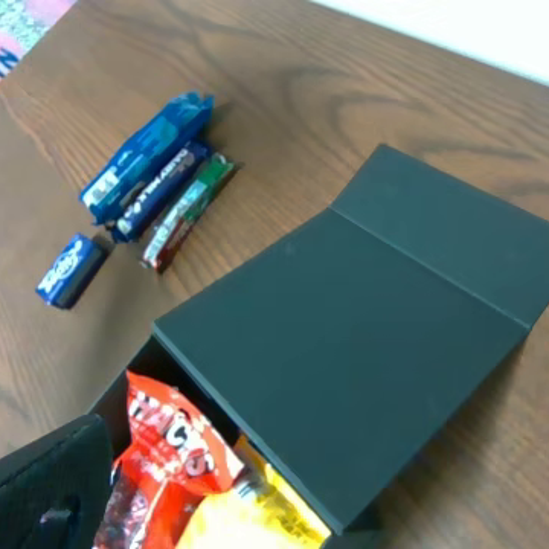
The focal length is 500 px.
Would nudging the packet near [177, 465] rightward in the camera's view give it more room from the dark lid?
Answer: no
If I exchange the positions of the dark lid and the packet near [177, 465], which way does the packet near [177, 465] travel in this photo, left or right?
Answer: right
